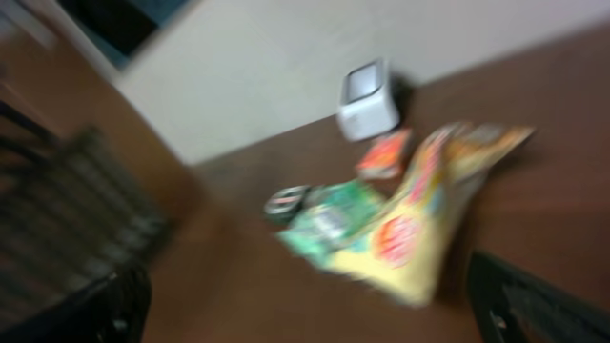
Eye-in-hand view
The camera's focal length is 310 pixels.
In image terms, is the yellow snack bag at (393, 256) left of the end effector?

no

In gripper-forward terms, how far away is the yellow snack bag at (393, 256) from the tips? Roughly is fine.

Looks like 4 in.

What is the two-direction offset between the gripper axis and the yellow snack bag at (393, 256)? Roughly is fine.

Move the gripper 3 in right and 3 in down.

